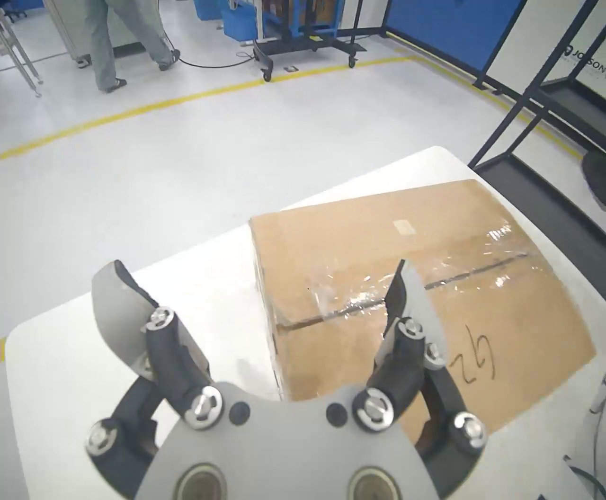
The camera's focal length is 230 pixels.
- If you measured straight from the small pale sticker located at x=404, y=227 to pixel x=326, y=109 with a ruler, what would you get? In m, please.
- It comes to 1.91 metres.
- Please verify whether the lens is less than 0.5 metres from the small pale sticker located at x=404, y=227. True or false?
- True
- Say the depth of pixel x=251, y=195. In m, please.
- Pixel x=251, y=195 sits about 1.27 metres away.
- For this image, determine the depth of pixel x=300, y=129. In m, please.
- Estimated at 1.61 metres.
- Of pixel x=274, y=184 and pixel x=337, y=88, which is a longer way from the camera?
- Pixel x=337, y=88.
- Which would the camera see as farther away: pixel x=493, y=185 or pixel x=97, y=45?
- Pixel x=97, y=45 is further.
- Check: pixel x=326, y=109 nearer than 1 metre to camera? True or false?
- False
